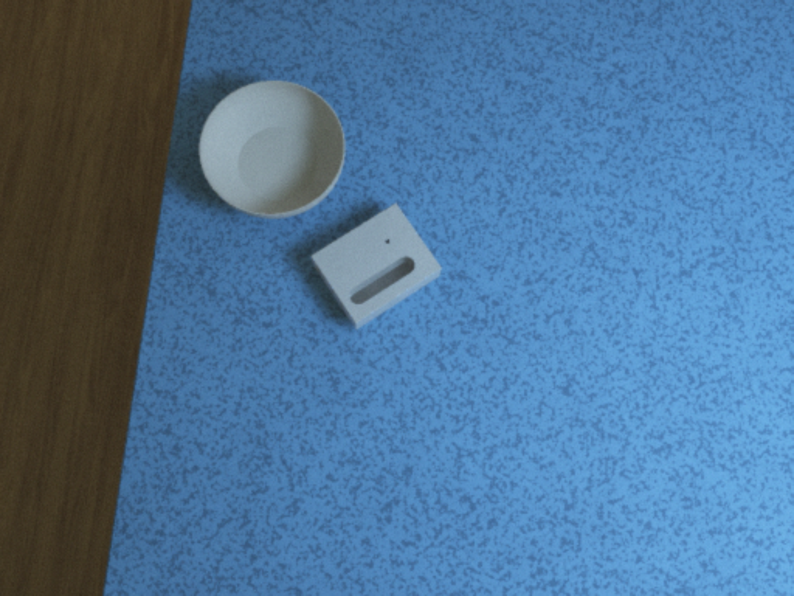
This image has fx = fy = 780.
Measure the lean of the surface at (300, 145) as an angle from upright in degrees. 89°
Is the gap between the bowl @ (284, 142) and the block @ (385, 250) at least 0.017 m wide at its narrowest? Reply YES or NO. YES
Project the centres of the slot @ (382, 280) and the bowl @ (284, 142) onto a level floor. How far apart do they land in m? 0.141 m
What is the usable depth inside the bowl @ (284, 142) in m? 0.034 m
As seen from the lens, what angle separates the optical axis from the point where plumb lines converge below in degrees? 14°
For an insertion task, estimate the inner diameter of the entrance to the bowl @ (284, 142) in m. 0.116 m
